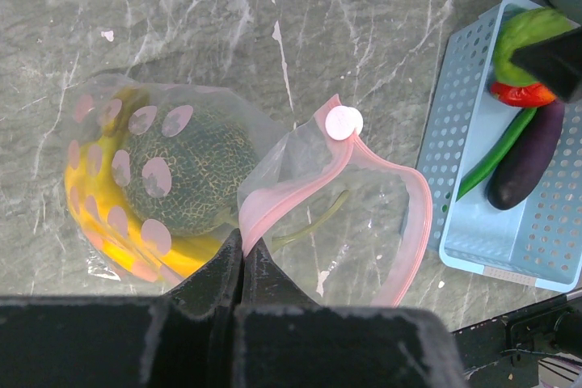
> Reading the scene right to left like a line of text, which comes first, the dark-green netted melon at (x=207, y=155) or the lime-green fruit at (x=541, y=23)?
the lime-green fruit
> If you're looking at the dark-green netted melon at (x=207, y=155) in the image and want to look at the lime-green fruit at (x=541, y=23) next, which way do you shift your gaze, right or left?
right
